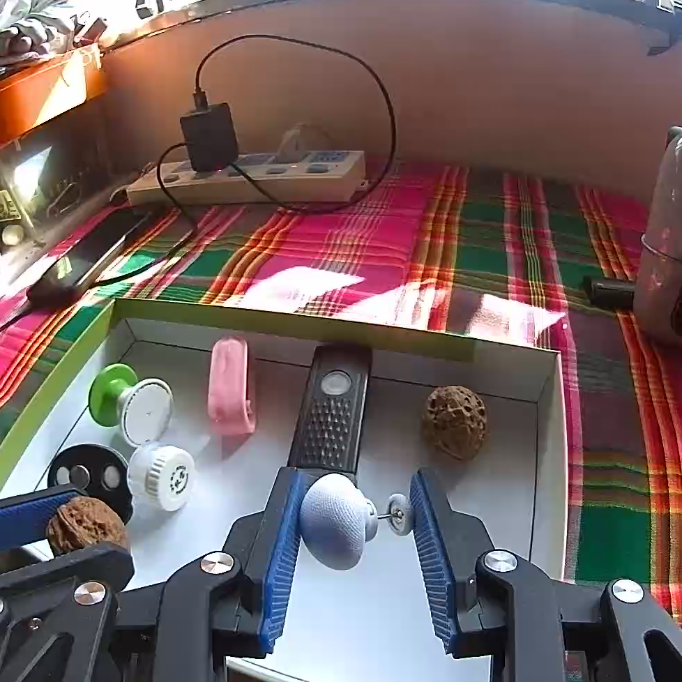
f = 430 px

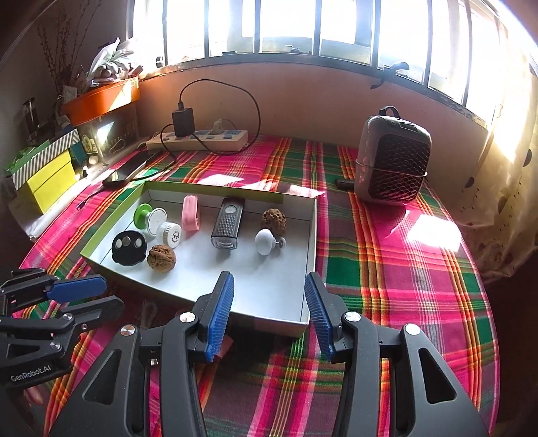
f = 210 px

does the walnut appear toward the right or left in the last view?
Left
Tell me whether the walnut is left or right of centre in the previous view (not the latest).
Right
